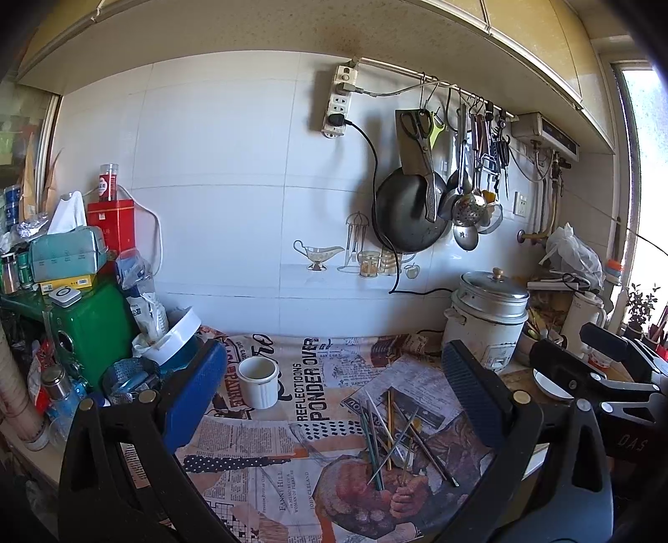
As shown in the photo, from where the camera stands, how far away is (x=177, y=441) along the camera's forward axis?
0.202ft

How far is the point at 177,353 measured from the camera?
0.517m

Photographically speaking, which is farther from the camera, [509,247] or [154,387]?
[509,247]

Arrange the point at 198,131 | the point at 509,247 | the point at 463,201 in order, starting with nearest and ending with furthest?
the point at 198,131 < the point at 463,201 < the point at 509,247

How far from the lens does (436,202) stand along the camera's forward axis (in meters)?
0.580

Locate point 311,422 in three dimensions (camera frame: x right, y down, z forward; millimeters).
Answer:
(-50, 328, 478)

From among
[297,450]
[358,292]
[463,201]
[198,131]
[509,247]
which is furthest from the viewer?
[509,247]

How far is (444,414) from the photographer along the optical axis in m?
0.501

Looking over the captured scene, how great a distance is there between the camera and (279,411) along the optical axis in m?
0.495

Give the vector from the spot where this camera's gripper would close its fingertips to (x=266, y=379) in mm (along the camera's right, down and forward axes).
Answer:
(-138, 188, 339)

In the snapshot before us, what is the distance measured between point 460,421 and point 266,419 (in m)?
0.444

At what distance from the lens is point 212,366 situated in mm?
100

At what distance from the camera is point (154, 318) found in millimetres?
460

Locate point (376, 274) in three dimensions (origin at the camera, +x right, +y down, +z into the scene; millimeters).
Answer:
(118, 15, 723)

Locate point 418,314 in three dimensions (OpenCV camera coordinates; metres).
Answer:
(0.273, 0.148, 0.792)

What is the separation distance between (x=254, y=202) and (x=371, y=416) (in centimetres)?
57.4

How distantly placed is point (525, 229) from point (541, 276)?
202 millimetres

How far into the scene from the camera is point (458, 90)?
530mm

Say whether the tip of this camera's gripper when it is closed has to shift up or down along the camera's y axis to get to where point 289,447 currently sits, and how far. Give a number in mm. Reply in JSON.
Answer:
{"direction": "down", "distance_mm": 310}

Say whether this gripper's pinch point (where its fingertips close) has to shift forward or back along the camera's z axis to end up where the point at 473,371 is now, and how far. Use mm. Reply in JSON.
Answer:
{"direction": "back", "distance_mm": 44}

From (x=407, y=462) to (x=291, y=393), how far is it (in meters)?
0.315

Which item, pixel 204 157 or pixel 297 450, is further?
pixel 204 157

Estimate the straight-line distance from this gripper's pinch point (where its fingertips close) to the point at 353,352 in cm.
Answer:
66.8

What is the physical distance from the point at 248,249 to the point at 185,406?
23.42 inches

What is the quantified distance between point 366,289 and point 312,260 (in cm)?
17.9

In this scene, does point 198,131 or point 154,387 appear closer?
point 154,387

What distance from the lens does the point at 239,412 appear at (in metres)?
0.469
